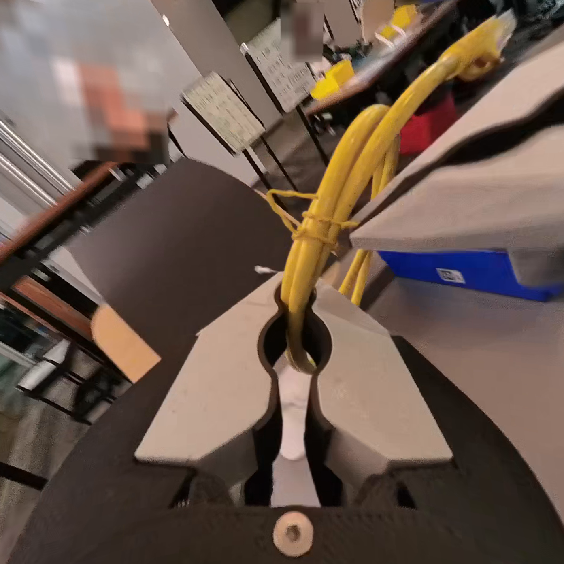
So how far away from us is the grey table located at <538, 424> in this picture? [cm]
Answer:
The camera is 34 centimeters from the grey table located at <538, 424>.
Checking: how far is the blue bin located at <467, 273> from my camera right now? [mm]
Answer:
Estimated at 491 millimeters.
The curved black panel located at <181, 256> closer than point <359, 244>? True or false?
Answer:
false
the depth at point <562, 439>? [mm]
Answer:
316 millimeters or so.
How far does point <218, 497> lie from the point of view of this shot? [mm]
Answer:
The camera is 54 millimeters from point <218, 497>.
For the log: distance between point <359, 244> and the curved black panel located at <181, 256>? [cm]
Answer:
I get 47 centimeters.
